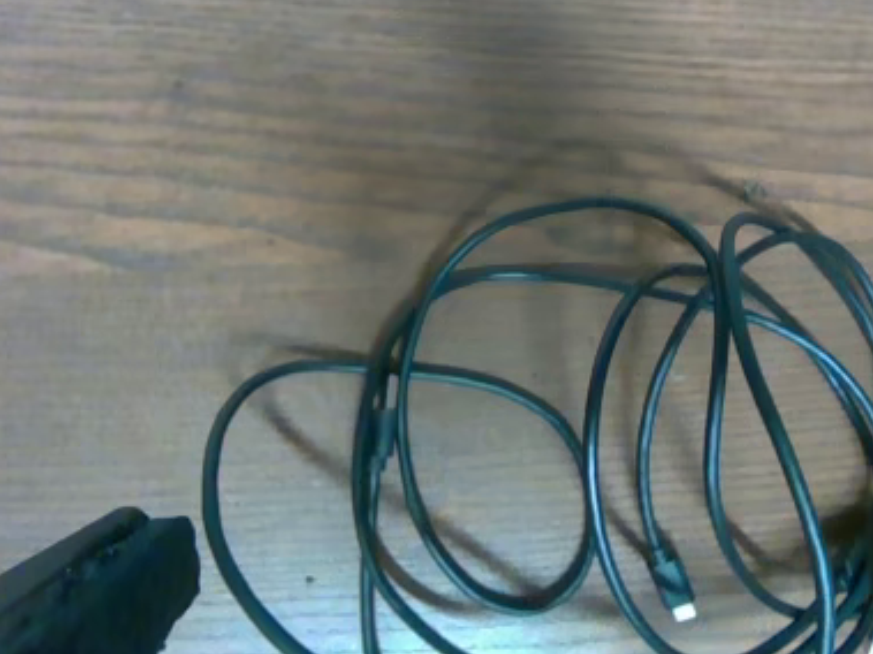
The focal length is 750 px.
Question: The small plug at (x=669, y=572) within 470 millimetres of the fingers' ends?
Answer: Yes

